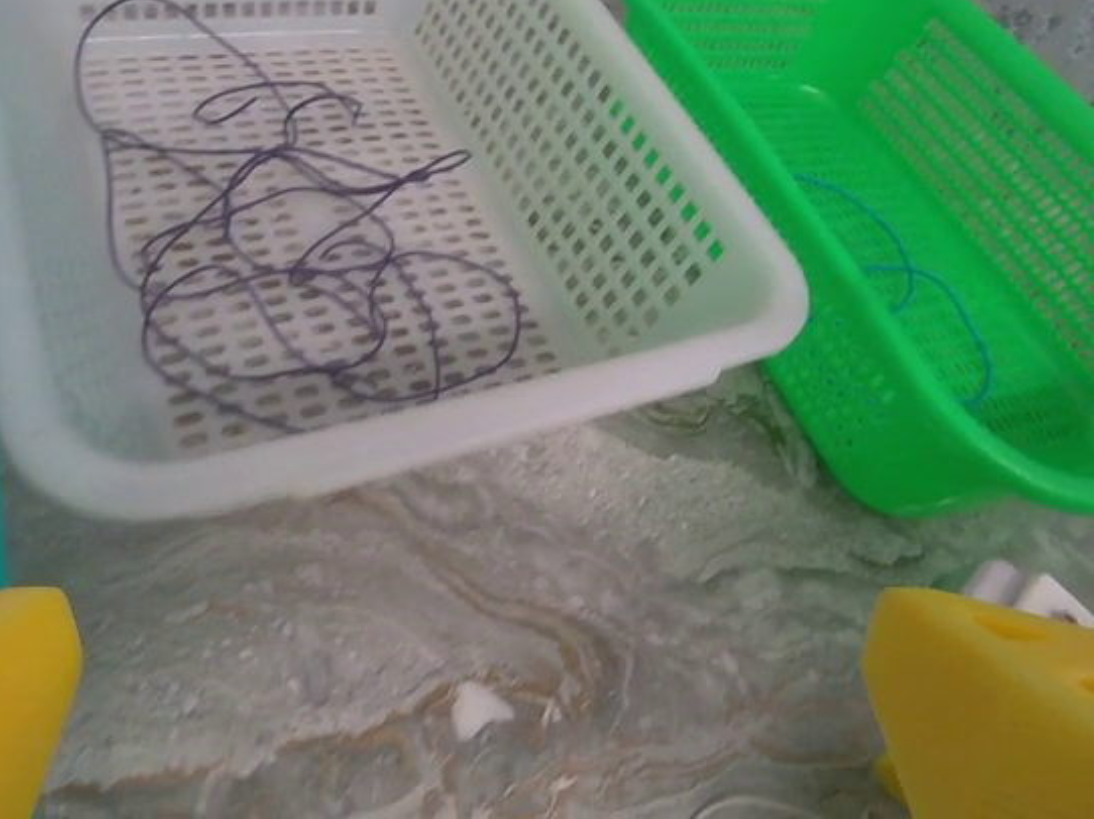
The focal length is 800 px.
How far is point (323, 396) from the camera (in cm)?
32.6
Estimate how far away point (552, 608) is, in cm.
30.3
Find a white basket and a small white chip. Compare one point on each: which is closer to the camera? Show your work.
White basket: pixel (691, 245), depth ≈ 31.9 cm
Small white chip: pixel (475, 709), depth ≈ 27.5 cm
Compare the depths: 27.5 < 31.9
Closer to the camera: small white chip
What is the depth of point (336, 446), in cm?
20.4
